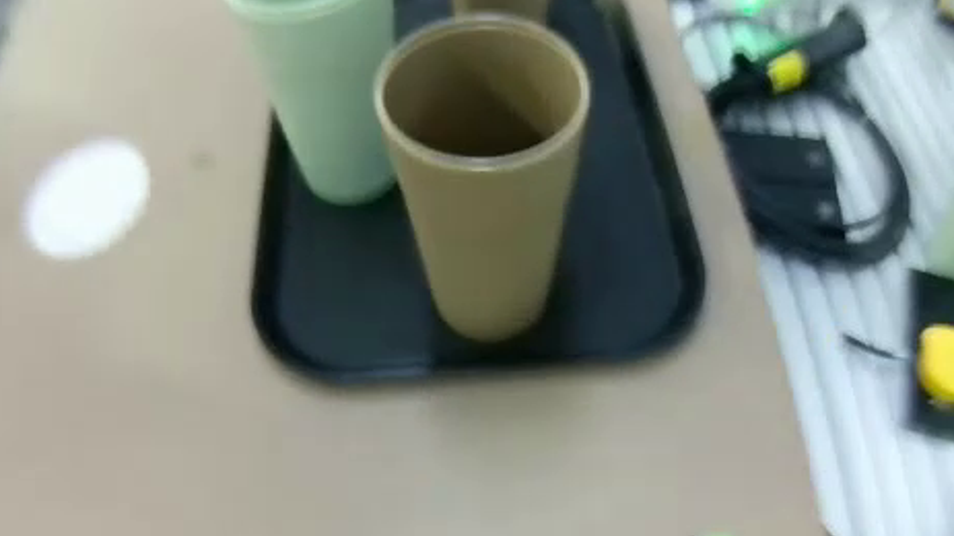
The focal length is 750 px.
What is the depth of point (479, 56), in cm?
32.6
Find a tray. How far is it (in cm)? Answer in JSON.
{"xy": [338, 299], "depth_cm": 43.5}
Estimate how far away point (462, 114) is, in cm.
35.3
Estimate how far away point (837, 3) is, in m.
0.727
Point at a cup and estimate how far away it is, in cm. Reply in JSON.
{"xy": [481, 93], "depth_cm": 34.4}
